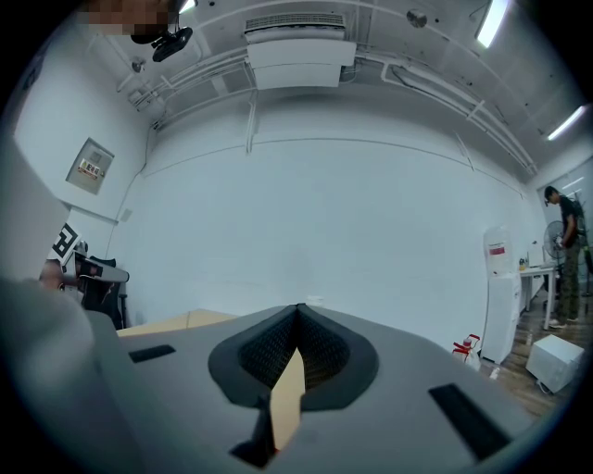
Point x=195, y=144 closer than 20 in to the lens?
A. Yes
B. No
B
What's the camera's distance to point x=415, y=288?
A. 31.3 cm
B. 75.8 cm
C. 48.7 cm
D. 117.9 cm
B
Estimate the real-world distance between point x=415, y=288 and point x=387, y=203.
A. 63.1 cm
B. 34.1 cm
A
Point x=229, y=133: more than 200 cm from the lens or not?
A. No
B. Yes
A
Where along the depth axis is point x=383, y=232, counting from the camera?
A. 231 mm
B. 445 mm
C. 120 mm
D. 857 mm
D
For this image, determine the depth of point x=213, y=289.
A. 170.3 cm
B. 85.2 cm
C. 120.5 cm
B
